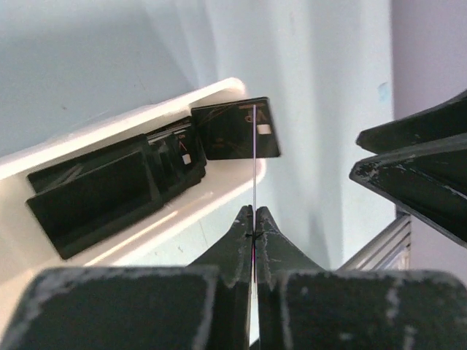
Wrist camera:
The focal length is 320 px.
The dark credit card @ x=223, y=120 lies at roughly 0.283 m from the camera.
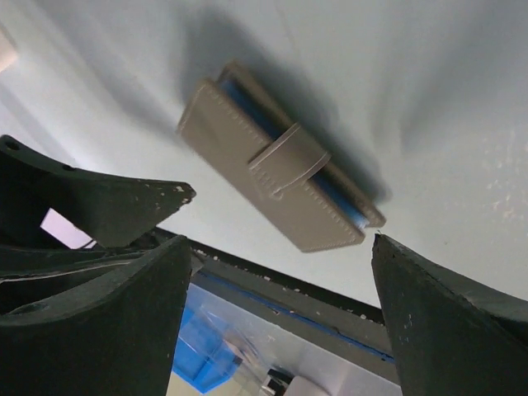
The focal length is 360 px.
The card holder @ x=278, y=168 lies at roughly 0.160 m from the camera.
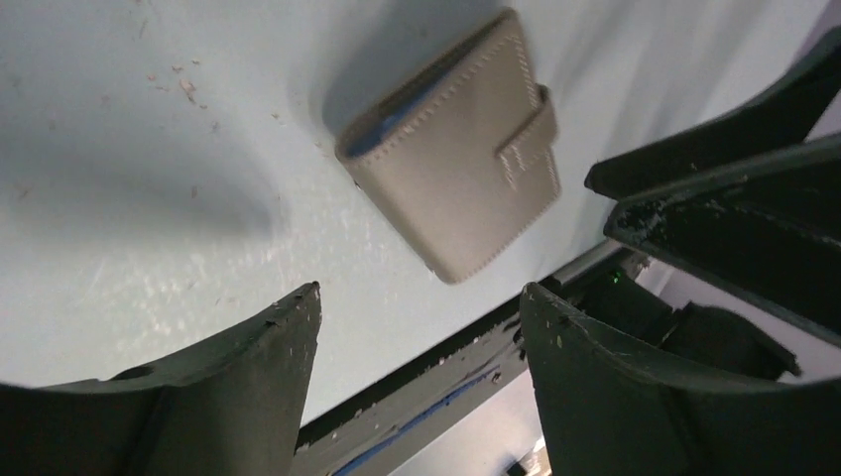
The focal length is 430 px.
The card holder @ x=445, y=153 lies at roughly 0.151 m from the camera.
